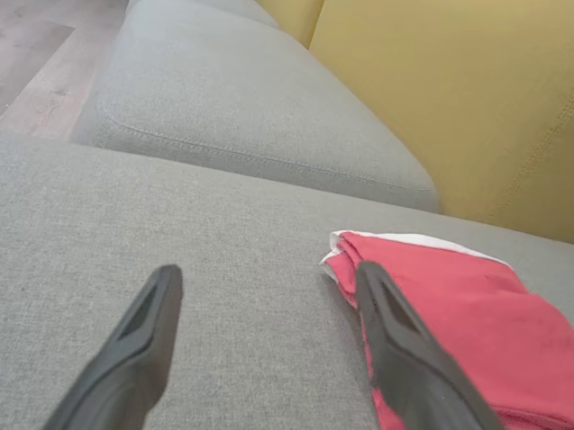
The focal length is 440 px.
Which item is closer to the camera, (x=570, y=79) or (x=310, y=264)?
(x=310, y=264)

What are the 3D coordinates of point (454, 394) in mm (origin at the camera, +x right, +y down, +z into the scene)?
(27, 29, 70)

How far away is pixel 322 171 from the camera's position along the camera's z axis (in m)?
0.627

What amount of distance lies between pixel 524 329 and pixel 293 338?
130 mm

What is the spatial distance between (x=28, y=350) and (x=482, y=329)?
9.07 inches

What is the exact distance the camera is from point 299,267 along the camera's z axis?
1.022 feet

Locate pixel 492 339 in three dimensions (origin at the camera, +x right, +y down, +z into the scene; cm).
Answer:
(11.1, 6.8, 23.9)

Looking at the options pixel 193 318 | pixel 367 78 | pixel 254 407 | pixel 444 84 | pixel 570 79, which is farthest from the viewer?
pixel 367 78

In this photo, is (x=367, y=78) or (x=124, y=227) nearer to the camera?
(x=124, y=227)

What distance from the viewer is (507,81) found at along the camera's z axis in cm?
69.9

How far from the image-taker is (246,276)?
284 mm

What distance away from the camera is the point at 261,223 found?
0.352m

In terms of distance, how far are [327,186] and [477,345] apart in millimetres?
423

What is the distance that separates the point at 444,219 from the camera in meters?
0.496

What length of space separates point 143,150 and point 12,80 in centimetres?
111.8

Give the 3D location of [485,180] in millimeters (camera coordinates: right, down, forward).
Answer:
(310, -54, 707)

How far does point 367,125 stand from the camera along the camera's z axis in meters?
0.786

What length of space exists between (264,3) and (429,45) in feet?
5.318

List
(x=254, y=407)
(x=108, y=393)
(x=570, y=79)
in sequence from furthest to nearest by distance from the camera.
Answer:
1. (x=570, y=79)
2. (x=254, y=407)
3. (x=108, y=393)

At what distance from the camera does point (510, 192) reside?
685 millimetres

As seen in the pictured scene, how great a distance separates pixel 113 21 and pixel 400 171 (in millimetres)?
2316

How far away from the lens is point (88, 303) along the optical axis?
0.225 metres

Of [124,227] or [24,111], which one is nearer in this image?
[124,227]
